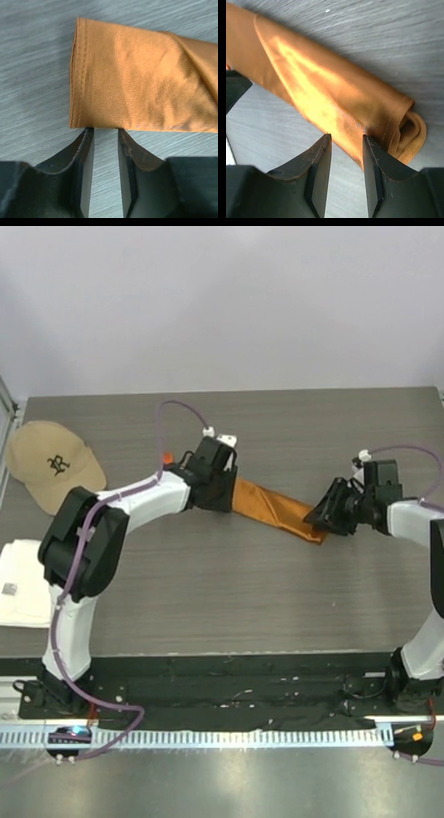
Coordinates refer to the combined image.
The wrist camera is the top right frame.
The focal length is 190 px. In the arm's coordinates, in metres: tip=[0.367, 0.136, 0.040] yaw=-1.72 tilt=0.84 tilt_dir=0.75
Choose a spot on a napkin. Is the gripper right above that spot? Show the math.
Napkin: at (324, 92)
Spot straight below the gripper: (353, 134)
Gap right in the picture: about -0.030 m
Gap up in the picture: about 0.031 m
Picture right, in the arm's axes = (cos(yaw), sin(yaw)) = (cos(-1.72), sin(-1.72)) = (-0.149, -0.989)
Picture up, in the arm's axes = (-sin(yaw), cos(yaw)) = (0.989, -0.149)
Move = gap right * picture right + gap up * picture up = -0.030 * (-0.149, -0.989) + 0.031 * (0.989, -0.149) = (0.035, 0.025) m
Goal = tip + move = (0.367, 0.136) + (0.035, 0.025) = (0.402, 0.161) m
Length of the move = sqrt(0.035^2 + 0.025^2) = 0.043 m
Lined up (within 0.02 m)? 0.043 >= 0.02, so no
